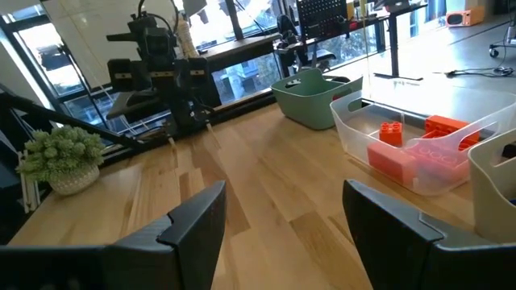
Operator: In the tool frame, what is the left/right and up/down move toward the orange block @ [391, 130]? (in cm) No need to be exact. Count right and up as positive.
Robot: (19, -6)
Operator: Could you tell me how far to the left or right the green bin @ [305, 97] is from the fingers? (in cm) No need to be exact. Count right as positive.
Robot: 7
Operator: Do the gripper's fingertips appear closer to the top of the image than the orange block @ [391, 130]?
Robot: no
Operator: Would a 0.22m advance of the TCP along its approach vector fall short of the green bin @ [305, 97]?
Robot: yes
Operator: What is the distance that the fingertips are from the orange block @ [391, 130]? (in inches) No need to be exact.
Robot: 14
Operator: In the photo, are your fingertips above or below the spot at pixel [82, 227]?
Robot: above
